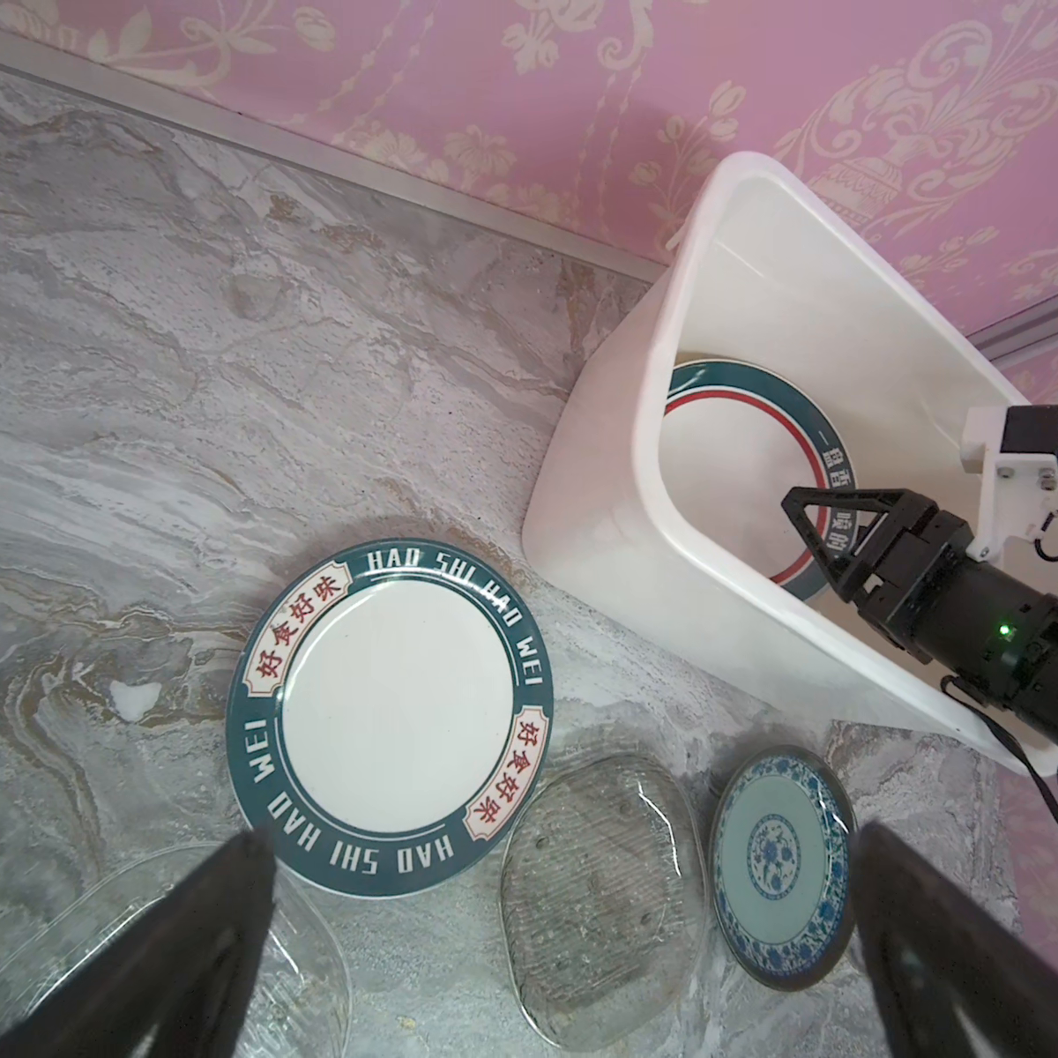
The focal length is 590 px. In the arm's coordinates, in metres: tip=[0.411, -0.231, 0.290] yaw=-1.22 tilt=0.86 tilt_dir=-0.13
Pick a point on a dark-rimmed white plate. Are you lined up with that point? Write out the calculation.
Dark-rimmed white plate: pixel (392, 713)
Where the gripper would land if lowered straight down: (326, 743)
Offset right in the picture ~ 0.035 m
Offset up in the picture ~ 0.015 m
Picture right, in the arm's axes = (cos(yaw), sin(yaw)) = (cos(-1.22), sin(-1.22)) = (0.344, -0.939)
Picture up, in the arm's axes = (-sin(yaw), cos(yaw)) = (0.939, 0.344)
Move = offset right * picture right + offset up * picture up = 0.035 * (0.344, -0.939) + 0.015 * (0.939, 0.344) = (0.026, -0.028) m
Goal = tip + move = (0.411, -0.231) + (0.026, -0.028) = (0.437, -0.259) m
Distance to move = sqrt(0.026**2 + (-0.028)**2) = 0.038 m
Lined up (within 0.02 m)? 0.038 >= 0.02, so no
